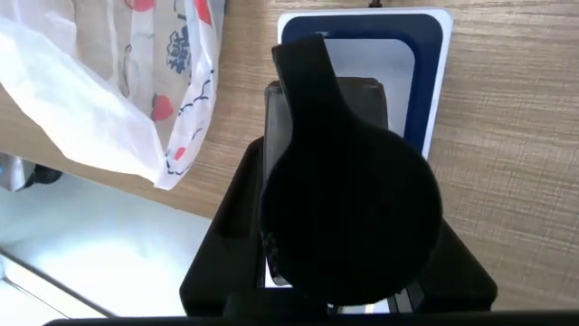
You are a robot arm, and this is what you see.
From the lens, the spot at pixel 25,260 is about 78.0 in away.
How much farther the package located at 149,68 is than the blue-rimmed scanner located at 426,54 from the camera: 5.9 in.
Depth-wise, of the spot at pixel 533,258 and the spot at pixel 354,64, the nearer is the spot at pixel 354,64.
The spot at pixel 59,198 has a depth from the camera of 65.7 in.
From the lens, the spot at pixel 459,24 is about 7.5 in away.
The spot at pixel 96,198 is at a depth of 60.3 in.
Seen from the camera, the spot at pixel 345,59 lies at a depth of 6.3 in.
